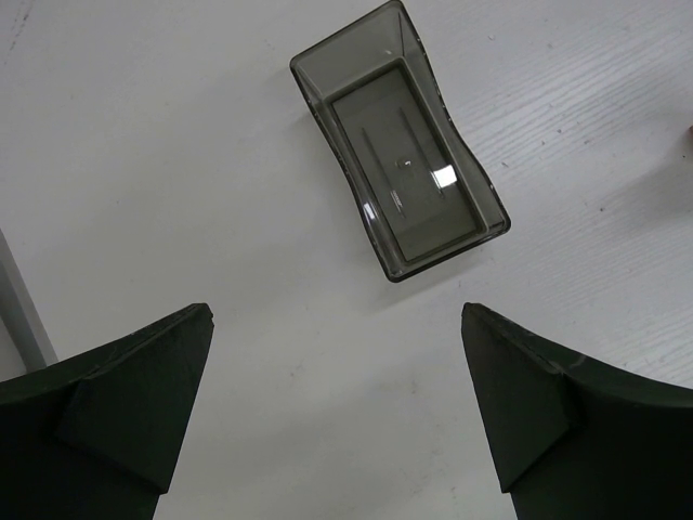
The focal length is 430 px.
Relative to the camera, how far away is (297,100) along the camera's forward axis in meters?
0.337

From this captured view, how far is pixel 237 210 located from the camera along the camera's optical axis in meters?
0.347

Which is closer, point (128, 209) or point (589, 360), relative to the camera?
point (589, 360)

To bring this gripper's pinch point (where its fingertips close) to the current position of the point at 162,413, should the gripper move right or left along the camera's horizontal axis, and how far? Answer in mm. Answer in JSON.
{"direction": "left", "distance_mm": 45}

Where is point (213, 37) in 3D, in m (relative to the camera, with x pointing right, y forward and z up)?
(-0.114, 0.351, 0.191)

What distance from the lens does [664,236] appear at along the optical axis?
0.939 ft

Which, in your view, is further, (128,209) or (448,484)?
(128,209)

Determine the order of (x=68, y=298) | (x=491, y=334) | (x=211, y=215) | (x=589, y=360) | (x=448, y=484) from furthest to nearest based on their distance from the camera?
(x=68, y=298) > (x=211, y=215) > (x=448, y=484) > (x=491, y=334) > (x=589, y=360)

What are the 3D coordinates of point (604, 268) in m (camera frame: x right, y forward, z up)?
(0.178, 0.294, -0.001)

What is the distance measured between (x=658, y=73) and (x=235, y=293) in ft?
1.139

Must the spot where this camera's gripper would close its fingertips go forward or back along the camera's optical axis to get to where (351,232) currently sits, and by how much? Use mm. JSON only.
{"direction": "forward", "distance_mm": 180}

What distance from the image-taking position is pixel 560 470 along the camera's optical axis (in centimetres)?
8.2

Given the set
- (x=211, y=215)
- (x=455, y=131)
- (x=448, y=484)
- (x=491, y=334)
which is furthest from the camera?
(x=211, y=215)

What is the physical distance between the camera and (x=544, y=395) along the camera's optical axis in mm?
87

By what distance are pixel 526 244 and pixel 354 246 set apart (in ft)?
0.414

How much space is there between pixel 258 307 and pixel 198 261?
6.5 cm

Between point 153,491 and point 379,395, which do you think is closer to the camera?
point 153,491

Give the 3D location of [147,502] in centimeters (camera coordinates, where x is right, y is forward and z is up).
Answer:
(-5.1, 10.6, -6.0)

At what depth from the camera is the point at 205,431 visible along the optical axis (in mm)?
354

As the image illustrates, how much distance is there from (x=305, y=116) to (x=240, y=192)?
0.081 meters

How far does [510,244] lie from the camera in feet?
1.004

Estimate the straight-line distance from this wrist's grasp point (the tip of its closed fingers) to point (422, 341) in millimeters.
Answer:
184

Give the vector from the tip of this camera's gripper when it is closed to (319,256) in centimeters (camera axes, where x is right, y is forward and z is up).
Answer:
(-1.7, 18.5, 2.4)

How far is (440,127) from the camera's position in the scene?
315 millimetres

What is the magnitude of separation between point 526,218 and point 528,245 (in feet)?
0.064

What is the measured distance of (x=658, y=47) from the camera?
0.287 m

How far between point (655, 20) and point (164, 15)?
37.9cm
